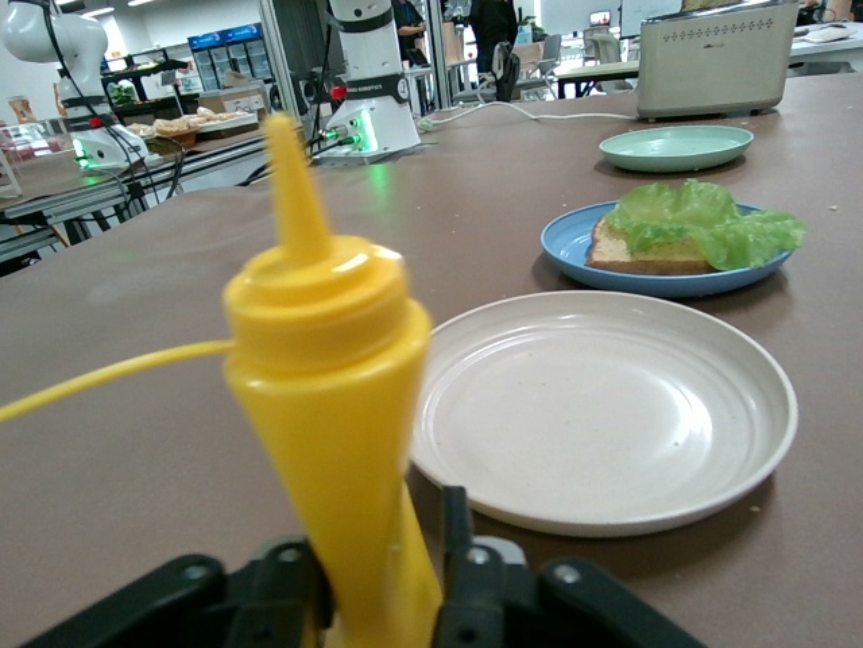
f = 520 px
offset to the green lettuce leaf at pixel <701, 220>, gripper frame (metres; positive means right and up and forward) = 0.227, 0.114, 0.263
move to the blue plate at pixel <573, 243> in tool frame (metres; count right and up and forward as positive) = 0.141, 0.098, 0.326
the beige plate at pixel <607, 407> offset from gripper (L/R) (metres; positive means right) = 0.104
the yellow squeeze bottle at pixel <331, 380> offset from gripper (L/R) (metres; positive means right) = -0.006
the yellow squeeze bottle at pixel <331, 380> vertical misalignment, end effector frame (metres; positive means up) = 0.061
